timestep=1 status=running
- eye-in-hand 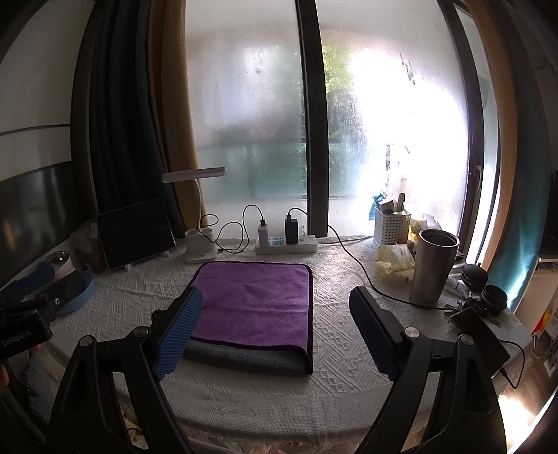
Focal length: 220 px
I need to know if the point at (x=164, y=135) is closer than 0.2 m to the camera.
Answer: no
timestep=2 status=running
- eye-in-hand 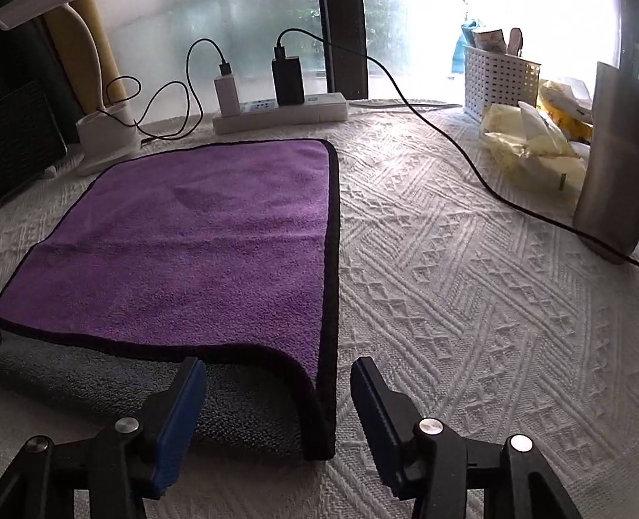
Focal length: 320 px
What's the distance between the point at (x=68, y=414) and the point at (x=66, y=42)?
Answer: Close to 0.567 m.
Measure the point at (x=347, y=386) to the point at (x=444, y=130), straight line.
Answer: Best guess: 0.368 m.
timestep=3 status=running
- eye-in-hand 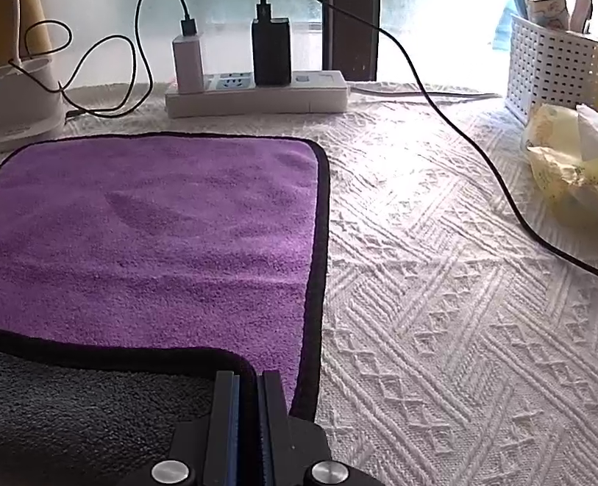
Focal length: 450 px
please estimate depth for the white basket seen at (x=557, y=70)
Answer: I'd estimate 0.394 m.
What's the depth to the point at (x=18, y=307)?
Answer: 0.221 m or so.
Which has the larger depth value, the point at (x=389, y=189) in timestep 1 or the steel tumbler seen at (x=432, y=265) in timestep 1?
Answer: The point at (x=389, y=189) in timestep 1 is farther.
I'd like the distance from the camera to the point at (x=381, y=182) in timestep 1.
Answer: I'd say 0.762 m.
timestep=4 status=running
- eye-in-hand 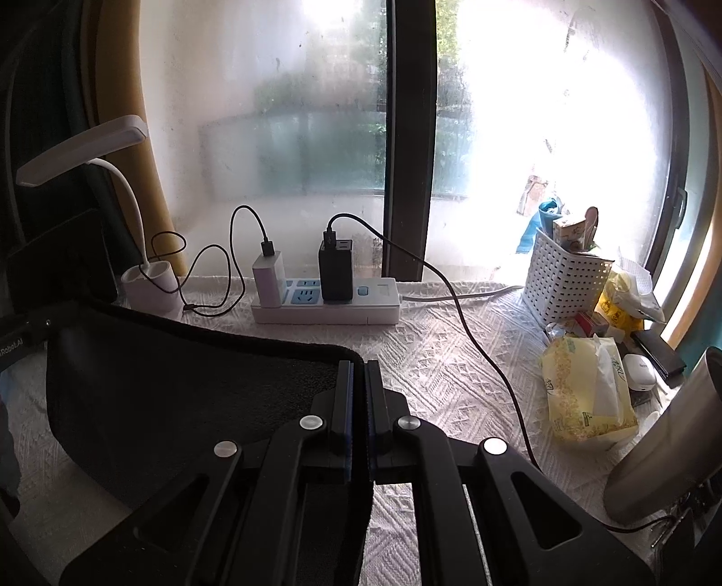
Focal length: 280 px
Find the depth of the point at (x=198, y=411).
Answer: Maybe 0.131 m.
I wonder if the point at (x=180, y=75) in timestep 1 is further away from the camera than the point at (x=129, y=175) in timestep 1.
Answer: no
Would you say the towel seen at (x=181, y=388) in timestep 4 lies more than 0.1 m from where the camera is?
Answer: yes
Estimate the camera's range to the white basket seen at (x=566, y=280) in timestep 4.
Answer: That's 0.273 m.
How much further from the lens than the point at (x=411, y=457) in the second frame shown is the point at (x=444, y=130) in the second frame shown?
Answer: Estimated 0.318 m.
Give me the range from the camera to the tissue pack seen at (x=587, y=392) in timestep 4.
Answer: Roughly 0.171 m from the viewpoint.
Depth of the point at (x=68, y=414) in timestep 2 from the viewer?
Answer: 0.125 m, roughly.
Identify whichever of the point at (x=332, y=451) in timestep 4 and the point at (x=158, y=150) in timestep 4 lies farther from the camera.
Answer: Looks like the point at (x=158, y=150) in timestep 4.
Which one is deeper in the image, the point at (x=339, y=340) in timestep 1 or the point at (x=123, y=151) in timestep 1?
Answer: It would be the point at (x=123, y=151) in timestep 1.
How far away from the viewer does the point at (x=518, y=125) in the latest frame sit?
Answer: That's 0.365 m.
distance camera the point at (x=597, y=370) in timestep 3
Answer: Around 0.197 m.
